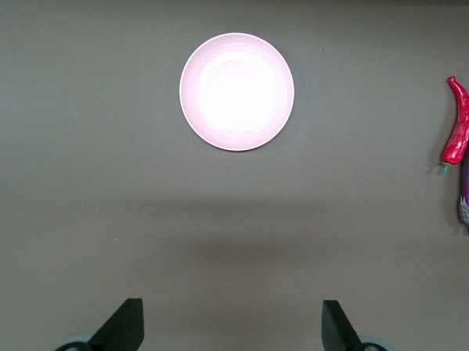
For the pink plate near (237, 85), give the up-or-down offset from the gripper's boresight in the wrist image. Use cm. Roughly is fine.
up: 22
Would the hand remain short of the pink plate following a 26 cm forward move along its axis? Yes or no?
Yes.
